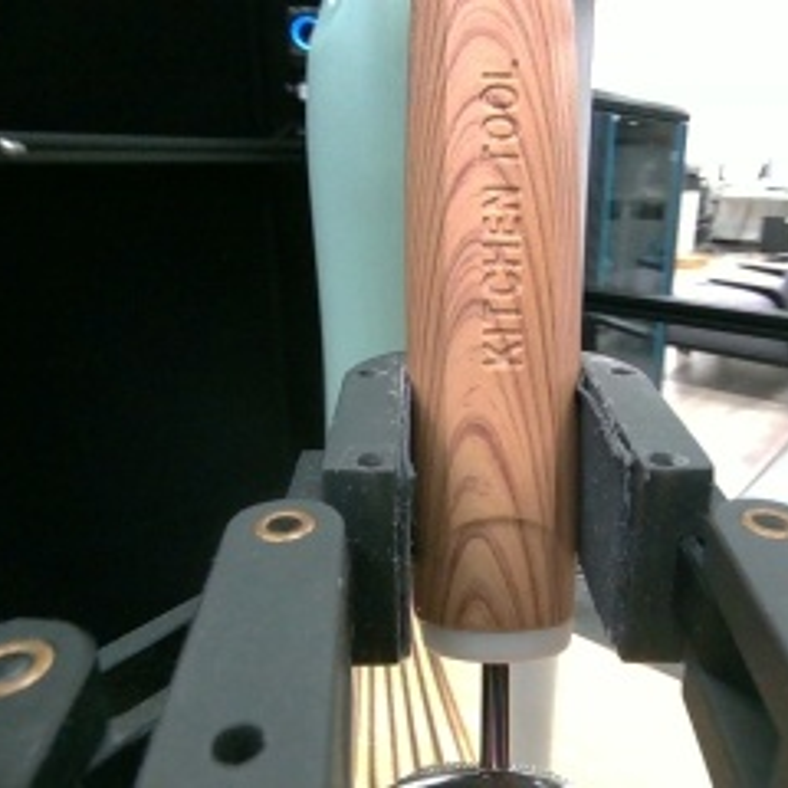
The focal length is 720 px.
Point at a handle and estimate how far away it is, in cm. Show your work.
Location: (494, 329)
Opposite edges: (408, 331), (579, 331)
Span in the image = 579 - 408 = 171 px
Actual span ≈ 2.3 cm
Distance from the camera = focal length × actual span / span in the image = 720 × 2.3 / 171 = 9.7 cm
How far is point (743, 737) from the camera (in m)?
0.066
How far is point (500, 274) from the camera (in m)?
0.093
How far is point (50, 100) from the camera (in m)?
1.000
